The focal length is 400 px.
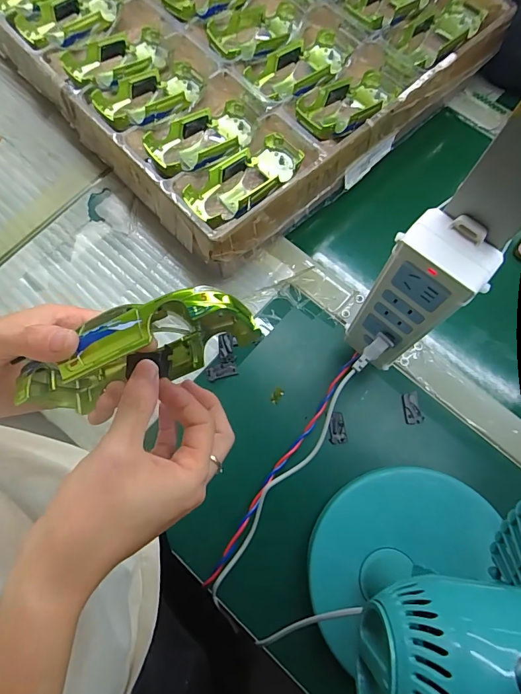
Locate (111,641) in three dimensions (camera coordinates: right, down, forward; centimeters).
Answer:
(-10.2, 20.2, 27.5)

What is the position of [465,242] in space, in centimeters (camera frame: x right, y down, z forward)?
(11.8, -6.0, 22.9)

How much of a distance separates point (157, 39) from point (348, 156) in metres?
0.297

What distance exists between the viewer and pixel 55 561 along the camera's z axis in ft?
0.559

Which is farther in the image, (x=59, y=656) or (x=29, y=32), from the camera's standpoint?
(x=29, y=32)

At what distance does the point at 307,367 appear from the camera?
0.448 m

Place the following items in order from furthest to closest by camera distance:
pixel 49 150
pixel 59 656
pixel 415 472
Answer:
pixel 49 150, pixel 415 472, pixel 59 656

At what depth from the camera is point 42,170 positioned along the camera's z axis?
21.00 inches

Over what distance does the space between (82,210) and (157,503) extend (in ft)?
1.456

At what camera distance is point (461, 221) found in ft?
0.745

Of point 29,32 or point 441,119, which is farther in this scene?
point 441,119

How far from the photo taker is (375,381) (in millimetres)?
444

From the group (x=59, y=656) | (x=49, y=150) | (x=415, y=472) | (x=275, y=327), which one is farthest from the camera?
(x=49, y=150)

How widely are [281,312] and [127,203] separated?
0.800ft

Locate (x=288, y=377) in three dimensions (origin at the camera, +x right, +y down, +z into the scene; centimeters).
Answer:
(3.1, 3.4, 44.5)

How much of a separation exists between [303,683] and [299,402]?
25.7 cm

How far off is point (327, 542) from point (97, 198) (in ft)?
1.590

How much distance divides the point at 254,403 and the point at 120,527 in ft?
0.874

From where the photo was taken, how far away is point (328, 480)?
0.423m

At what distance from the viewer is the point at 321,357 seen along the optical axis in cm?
45.1

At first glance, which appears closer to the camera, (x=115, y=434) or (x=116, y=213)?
(x=115, y=434)

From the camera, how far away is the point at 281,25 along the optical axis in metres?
0.515

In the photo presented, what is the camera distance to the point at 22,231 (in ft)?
1.652
